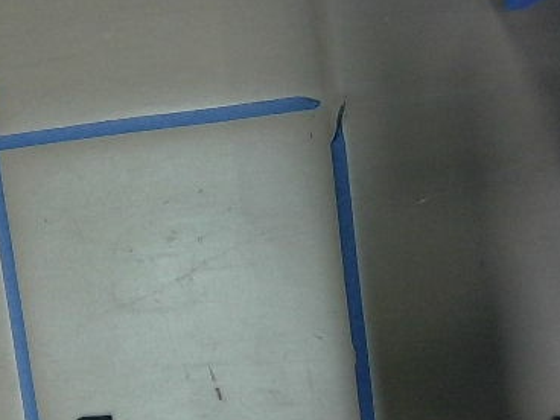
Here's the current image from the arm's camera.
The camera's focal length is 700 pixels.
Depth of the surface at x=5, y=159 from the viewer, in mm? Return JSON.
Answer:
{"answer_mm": 486}
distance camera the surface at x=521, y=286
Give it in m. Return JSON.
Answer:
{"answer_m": 0.471}
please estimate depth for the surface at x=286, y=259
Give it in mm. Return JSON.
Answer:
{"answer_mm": 480}
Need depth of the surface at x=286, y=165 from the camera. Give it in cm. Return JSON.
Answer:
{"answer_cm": 47.3}
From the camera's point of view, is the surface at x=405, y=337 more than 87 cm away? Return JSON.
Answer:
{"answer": false}
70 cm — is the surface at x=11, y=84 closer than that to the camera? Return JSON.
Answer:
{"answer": true}
